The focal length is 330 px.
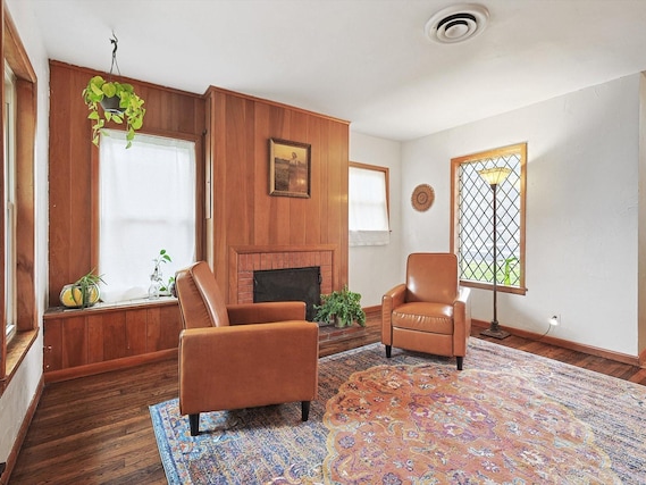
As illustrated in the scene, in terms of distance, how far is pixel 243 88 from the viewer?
315 centimetres

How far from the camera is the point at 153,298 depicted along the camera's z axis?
3028mm

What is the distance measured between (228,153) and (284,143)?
0.64 m

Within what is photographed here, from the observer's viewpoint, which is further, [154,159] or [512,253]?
[512,253]

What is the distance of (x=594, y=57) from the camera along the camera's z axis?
254cm

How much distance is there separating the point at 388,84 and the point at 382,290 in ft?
9.25

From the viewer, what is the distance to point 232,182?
10.6ft

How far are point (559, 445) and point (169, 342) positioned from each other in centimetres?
290

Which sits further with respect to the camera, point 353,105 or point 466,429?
point 353,105

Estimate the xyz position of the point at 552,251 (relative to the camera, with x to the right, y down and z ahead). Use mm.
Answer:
(2362, 93, 3367)

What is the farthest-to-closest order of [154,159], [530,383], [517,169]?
[517,169], [154,159], [530,383]

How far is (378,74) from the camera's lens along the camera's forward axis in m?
2.88

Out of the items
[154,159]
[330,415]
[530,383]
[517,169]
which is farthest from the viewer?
[517,169]

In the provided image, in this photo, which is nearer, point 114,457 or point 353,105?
point 114,457

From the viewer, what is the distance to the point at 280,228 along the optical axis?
3560 millimetres

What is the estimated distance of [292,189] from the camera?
363cm

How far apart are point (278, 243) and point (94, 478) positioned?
234 cm

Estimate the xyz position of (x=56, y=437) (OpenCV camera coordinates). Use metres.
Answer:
(-1.46, 1.07, 1.84)

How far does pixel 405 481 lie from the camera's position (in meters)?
1.47

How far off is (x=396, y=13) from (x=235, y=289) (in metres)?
2.58

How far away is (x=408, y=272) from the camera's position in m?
3.36

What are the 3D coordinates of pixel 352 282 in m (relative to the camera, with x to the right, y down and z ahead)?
(0.41, 0.54, 4.53)

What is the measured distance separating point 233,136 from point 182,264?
1334 mm
